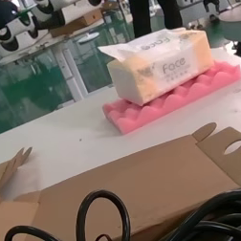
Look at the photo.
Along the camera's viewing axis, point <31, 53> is 194.2 centimetres out.
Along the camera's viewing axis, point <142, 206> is 37.1 centimetres out.
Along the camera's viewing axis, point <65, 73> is 209.4 centimetres out.
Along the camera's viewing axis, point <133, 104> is 65.0 centimetres out.
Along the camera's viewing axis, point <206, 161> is 41.6 centimetres out.
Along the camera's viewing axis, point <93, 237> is 34.8 centimetres out.
